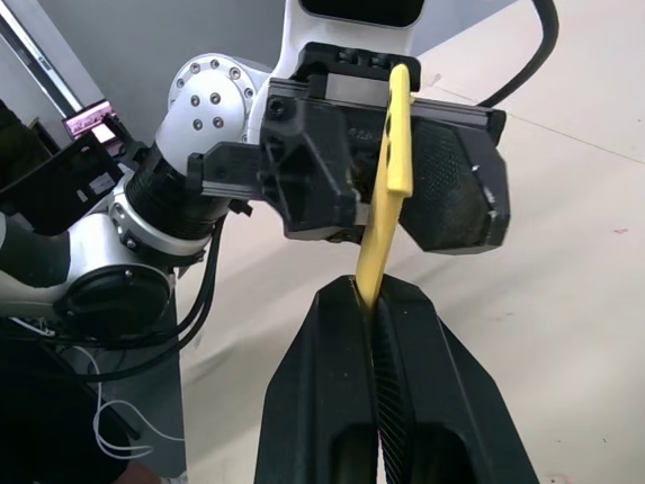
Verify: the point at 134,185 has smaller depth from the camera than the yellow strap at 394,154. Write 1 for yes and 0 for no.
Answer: 0
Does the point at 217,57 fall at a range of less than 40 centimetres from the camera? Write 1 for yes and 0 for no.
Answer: 1
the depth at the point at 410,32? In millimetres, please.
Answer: 159 millimetres
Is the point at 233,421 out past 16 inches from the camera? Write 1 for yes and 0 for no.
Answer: 0
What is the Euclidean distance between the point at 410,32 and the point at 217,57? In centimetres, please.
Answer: 11.4 centimetres
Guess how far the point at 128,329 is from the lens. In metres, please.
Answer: 0.296 metres
